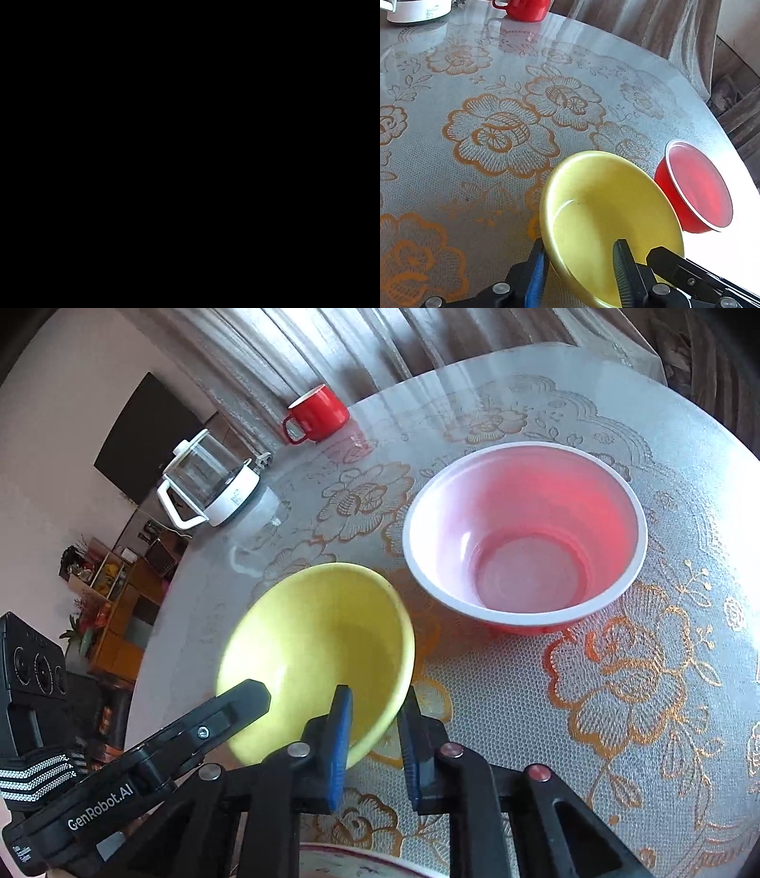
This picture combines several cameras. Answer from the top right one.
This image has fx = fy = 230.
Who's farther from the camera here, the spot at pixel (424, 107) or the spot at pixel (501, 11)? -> the spot at pixel (501, 11)
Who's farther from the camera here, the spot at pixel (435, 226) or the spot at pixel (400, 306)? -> the spot at pixel (435, 226)
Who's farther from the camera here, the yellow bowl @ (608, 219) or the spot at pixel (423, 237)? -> the yellow bowl @ (608, 219)
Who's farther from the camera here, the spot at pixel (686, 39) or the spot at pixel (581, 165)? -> the spot at pixel (686, 39)
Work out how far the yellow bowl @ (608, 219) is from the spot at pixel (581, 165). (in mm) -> about 54 millimetres
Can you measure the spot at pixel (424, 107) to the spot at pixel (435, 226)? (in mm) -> about 128 millimetres
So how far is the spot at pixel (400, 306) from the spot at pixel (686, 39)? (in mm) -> about 1873 millimetres
